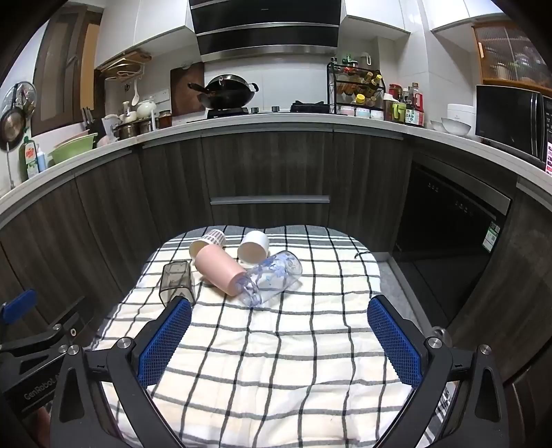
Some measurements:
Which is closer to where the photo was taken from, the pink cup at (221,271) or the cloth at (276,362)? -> the cloth
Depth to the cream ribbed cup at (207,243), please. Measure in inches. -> 18.2 in
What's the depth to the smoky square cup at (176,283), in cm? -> 37.1 cm
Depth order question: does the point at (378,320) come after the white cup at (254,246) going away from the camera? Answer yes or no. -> no
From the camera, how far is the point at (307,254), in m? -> 0.527 m
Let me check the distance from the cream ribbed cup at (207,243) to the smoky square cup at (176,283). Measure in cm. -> 12.3 cm
